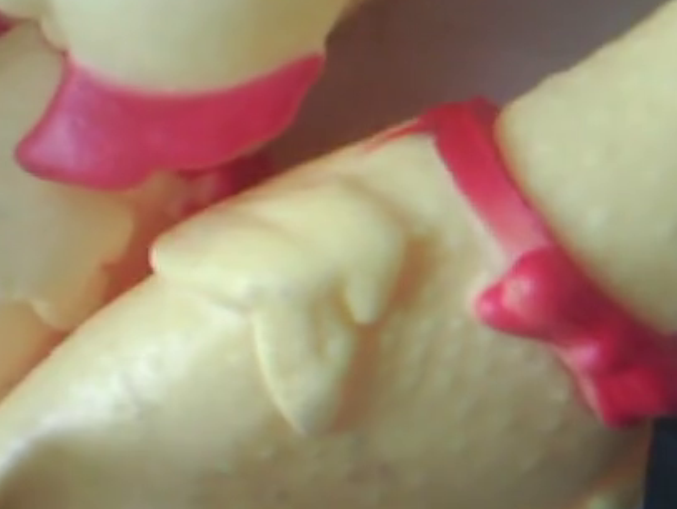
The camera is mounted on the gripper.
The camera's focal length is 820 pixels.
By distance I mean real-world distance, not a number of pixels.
How long would a straight line from pixel <604, 323> to pixel <474, 371> be?
0.7 inches
Work out how far pixel <589, 494> is from pixel <278, 408>.
1.9 inches
What's the distance from my viewpoint to pixel <589, 494>?
4.8 inches
Could you work out the distance between pixel <641, 338> and pixel <661, 504>?
1.0 inches
